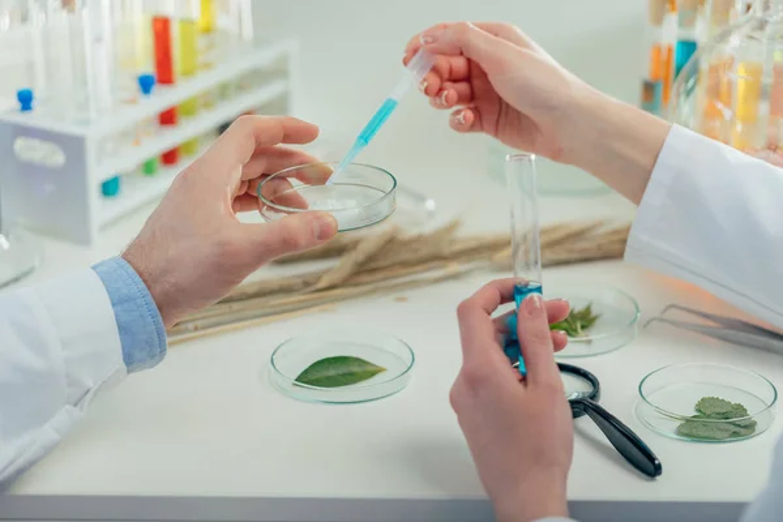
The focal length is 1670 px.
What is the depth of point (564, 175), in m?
1.398
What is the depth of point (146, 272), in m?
1.020
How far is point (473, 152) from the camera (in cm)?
147.8
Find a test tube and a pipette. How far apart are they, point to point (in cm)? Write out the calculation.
Test tube: at (523, 238), depth ≈ 101.6 cm
Pipette: at (388, 107), depth ≈ 113.1 cm
Offset in the image plane ≈ 12.2 cm
Depth offset = 113.1 - 101.6 = 11.5 cm
Total distance = sqrt(offset in the image plane^2 + depth offset^2) = sqrt(12.2^2 + 11.5^2) = 16.8 cm
